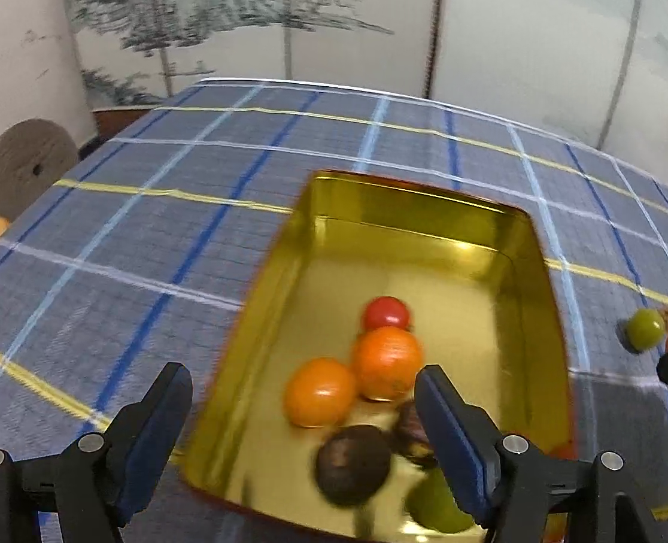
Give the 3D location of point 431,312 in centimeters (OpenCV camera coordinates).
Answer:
(6.9, 2.8, 25.0)

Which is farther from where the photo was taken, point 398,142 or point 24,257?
point 398,142

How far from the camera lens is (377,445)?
15.7 cm

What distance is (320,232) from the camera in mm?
296

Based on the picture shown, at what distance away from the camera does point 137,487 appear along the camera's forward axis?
0.061m

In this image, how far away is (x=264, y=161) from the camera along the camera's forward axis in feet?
1.236

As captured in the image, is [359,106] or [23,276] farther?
[359,106]

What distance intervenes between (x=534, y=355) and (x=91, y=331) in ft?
0.989

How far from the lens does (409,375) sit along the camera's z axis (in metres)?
0.183

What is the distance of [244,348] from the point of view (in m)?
0.191

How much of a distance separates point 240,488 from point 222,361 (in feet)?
0.232

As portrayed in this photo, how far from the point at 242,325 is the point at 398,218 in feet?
0.543

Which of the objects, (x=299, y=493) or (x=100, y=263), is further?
(x=100, y=263)

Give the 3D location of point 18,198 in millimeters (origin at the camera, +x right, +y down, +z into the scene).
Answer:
(-1255, -296, 1047)

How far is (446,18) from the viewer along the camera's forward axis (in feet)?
2.230

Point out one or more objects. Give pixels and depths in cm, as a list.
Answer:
- checked tablecloth (108, 248): 27.6 cm
- green fruit (437, 506): 13.7 cm
- red tomato (385, 314): 21.2 cm

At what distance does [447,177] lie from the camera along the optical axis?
376 mm

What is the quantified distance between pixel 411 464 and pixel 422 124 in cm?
43.2
